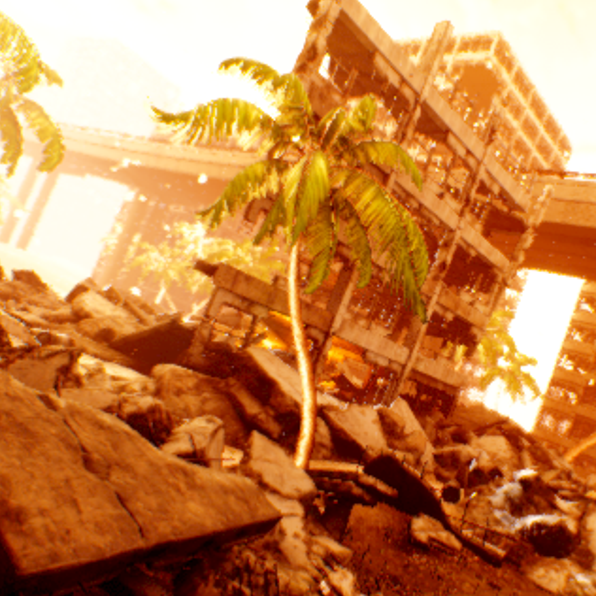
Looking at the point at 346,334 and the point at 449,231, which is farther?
the point at 449,231

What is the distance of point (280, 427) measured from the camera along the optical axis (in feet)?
51.6

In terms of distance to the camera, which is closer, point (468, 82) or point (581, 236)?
point (581, 236)

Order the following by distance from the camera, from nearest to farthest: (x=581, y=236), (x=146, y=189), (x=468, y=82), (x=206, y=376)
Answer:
(x=206, y=376)
(x=581, y=236)
(x=468, y=82)
(x=146, y=189)

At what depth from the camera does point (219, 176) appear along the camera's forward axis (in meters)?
64.4

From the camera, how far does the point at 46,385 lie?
831 cm

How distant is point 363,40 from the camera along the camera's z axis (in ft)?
64.9

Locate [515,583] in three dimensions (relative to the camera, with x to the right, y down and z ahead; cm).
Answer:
(460, 600, 1194)

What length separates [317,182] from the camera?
11452 mm

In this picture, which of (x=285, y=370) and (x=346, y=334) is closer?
(x=285, y=370)

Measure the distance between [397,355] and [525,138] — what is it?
2302 inches

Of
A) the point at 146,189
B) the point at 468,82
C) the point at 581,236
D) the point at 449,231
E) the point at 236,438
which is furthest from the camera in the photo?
the point at 146,189

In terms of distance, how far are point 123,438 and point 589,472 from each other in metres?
47.0

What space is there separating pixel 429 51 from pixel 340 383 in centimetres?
1569

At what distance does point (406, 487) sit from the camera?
13.2m

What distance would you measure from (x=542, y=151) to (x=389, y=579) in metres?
76.4

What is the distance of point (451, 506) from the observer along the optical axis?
1662 cm

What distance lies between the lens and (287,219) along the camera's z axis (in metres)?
11.3

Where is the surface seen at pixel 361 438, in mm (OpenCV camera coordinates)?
(2129, 4524, 19152)

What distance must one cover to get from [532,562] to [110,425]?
11.1 m

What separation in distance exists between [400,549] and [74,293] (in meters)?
18.4

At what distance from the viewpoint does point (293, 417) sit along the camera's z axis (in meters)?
15.8

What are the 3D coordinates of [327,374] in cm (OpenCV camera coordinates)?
(205, 480, 3769)
